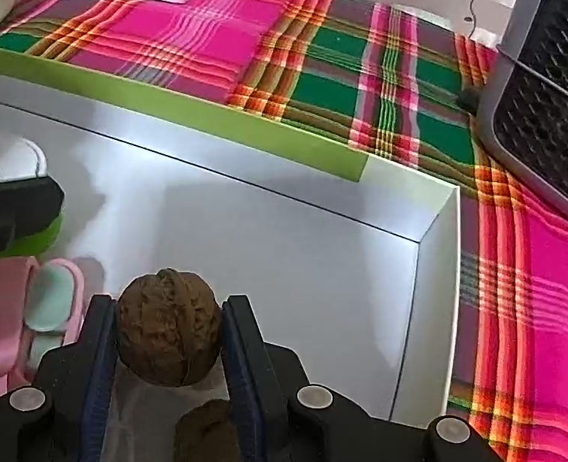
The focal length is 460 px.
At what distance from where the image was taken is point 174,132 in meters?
0.185

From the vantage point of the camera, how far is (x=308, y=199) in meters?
0.193

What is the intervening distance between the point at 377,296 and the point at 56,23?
0.867ft

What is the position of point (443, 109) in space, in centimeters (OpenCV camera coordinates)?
(10.6, -7.4, 27.9)

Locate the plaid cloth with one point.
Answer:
(566, 292)

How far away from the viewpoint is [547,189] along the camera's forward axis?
23.2cm

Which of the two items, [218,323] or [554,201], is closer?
[218,323]

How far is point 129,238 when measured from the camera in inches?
6.61

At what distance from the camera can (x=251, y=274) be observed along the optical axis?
170 millimetres

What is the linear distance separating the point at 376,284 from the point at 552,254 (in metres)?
0.114

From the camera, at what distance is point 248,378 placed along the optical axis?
0.089 meters

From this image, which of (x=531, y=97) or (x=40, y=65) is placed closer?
(x=40, y=65)

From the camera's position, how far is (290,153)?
0.179m

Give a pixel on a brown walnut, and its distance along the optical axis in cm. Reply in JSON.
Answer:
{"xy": [168, 329], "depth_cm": 10.4}

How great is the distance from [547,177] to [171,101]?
0.662 feet

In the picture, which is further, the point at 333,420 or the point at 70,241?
the point at 70,241

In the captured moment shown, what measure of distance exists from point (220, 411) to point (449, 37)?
0.369 metres

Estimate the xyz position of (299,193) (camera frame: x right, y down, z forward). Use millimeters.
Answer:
(7, -15, 192)

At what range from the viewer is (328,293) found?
172mm
